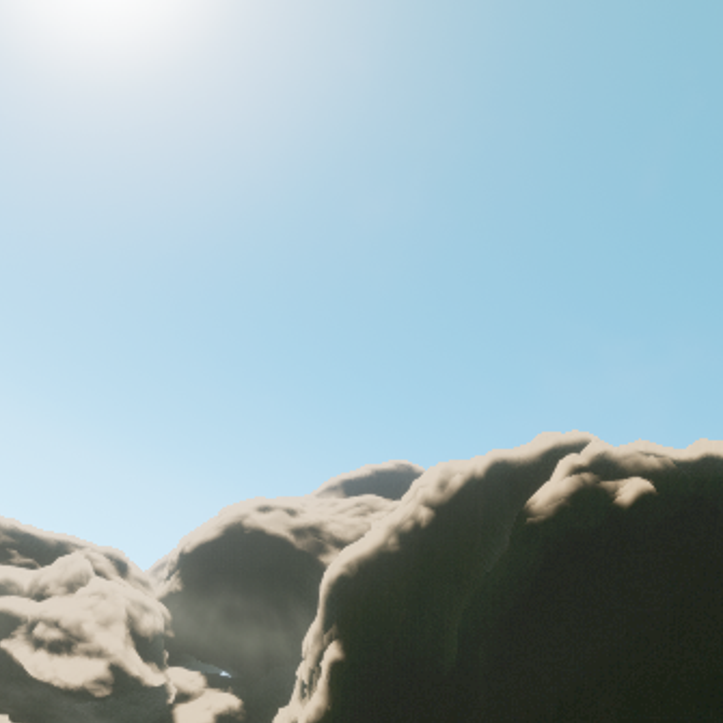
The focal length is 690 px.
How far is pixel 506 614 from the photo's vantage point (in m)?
29.9

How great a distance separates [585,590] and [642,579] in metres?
2.27

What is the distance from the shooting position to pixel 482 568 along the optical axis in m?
34.1

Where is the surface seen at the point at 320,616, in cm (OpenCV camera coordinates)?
(-222, 1390, 3565)

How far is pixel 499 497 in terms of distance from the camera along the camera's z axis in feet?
113

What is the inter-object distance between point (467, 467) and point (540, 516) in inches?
198

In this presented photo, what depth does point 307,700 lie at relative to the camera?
36.5m

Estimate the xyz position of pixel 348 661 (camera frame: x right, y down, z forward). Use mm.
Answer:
(-621, 14810, 32150)

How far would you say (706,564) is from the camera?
30.4m

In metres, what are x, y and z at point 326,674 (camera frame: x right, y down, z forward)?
(-1.71, 15.94, 32.92)

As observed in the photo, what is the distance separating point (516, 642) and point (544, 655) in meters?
1.34

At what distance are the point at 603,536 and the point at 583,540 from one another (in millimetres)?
882

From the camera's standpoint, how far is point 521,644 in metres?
29.8

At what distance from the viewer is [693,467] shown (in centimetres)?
3382

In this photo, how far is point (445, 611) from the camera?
33.0 metres

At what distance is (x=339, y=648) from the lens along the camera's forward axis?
1286 inches

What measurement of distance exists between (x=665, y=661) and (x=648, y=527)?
5.55 metres

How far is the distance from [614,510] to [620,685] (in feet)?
24.3
